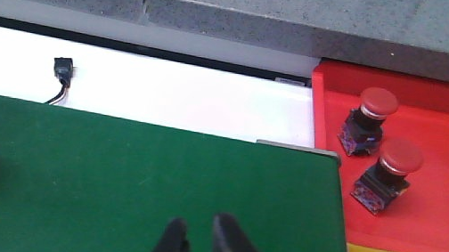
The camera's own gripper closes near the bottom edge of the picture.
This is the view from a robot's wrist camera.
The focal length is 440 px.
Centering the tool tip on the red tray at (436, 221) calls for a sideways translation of two hundred thirty millimetres to the right.
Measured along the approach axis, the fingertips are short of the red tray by two hundred eighty-three millimetres.
